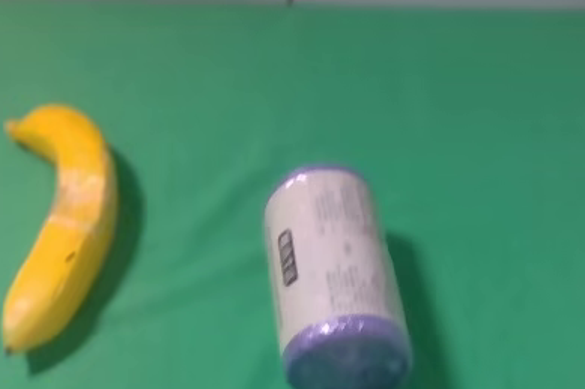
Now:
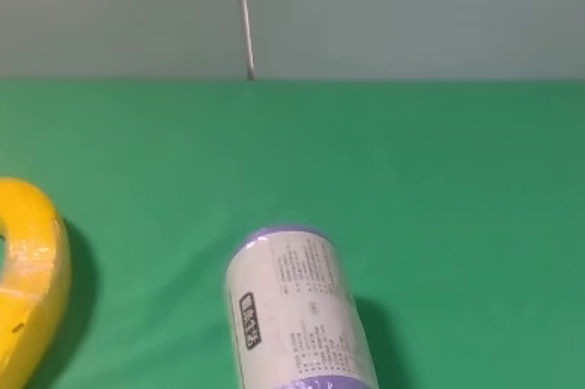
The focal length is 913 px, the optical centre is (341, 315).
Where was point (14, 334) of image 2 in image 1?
[67, 263]
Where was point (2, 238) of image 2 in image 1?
[53, 165]
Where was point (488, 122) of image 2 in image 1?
[525, 54]
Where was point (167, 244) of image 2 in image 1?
[208, 174]
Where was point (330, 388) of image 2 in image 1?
[361, 326]
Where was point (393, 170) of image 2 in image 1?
[429, 103]
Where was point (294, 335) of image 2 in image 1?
[329, 274]
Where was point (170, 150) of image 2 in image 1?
[211, 78]
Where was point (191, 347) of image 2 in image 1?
[231, 278]
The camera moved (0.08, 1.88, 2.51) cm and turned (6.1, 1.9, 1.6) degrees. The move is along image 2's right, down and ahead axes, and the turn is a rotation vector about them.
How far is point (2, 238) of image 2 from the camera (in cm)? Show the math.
Same point in image 1: (53, 165)
Lens distortion: small
Without the rotation = (53, 165) rotated by (-6.1, -1.9, -1.6) degrees = (20, 271)
Shift in y = 271 - 238 = 33 px
Pixels from centre = 271 - 315 = -44 px
Depth = (focal length * move down - pixels from centre * move ahead) / shift = (913 * 1.88 - (-44) * 2.51) / 33 = (1716.44 - (-110.44)) / 33 = 1826.88 / 33 = 55.4 cm
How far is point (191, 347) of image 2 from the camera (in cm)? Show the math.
Same point in image 1: (231, 278)
Lens distortion: small
Without the rotation = (231, 278) rotated by (-6.1, -1.9, -1.6) degrees = (200, 379)
Shift in y = 379 - 347 = 32 px
Pixels from centre = 379 - 315 = 64 px
Depth = (focal length * move down - pixels from centre * move ahead) / shift = (913 * 1.88 - 64 * 2.51) / 32 = (1716.44 - 160.64) / 32 = 1555.8 / 32 = 48.6 cm
